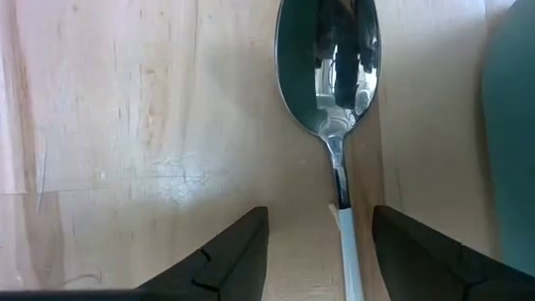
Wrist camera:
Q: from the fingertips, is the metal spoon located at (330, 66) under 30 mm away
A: No
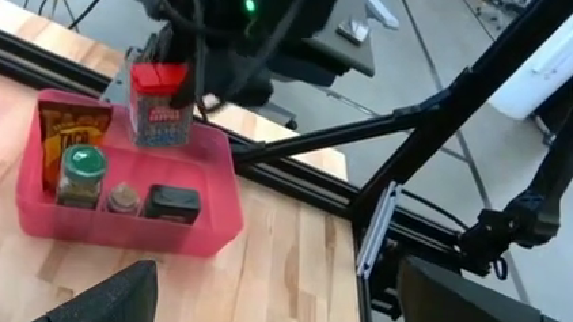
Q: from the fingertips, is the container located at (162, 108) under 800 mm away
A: Yes
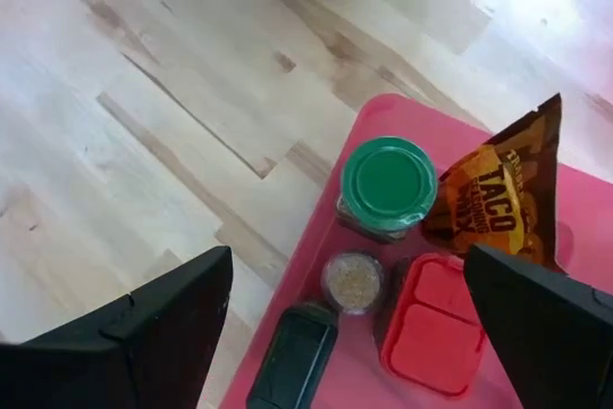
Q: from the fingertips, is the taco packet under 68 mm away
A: No
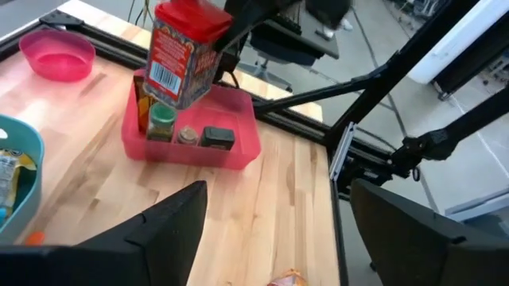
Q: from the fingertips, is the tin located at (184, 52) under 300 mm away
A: Yes
